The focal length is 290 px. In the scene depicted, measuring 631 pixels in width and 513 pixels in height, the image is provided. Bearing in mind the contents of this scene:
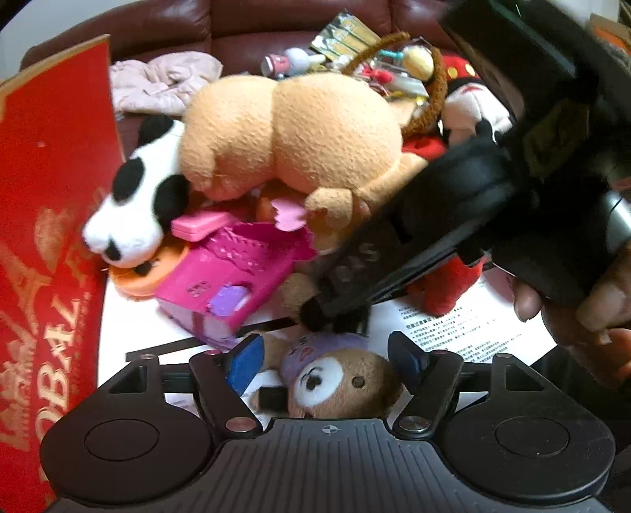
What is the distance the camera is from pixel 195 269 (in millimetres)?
224

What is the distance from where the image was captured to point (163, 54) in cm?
71.3

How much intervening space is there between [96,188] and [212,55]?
2.904 feet

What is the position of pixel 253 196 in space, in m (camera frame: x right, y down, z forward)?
(-0.074, -0.070, 0.286)

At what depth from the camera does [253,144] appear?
0.198 m

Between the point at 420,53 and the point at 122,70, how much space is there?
929mm

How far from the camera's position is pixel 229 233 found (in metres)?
0.245

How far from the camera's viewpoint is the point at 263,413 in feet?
0.576

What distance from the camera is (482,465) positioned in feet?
0.137

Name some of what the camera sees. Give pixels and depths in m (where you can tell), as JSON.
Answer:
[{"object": "small brown bear", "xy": [339, 386]}, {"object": "panda", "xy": [133, 205], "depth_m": 0.203}, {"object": "pink toy house", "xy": [237, 272], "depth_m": 0.234}, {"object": "red box", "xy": [47, 221]}, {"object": "tan plush", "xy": [291, 134], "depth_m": 0.190}]

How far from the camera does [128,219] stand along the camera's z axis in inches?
7.88

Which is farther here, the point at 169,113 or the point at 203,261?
the point at 169,113

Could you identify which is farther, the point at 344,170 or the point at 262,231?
the point at 262,231

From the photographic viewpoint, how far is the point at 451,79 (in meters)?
0.256

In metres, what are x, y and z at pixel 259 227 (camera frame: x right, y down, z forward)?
(-0.056, -0.032, 0.240)

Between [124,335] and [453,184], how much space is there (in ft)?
0.854

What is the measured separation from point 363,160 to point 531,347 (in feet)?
0.739

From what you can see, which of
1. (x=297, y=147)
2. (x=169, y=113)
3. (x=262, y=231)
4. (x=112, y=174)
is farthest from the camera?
(x=169, y=113)
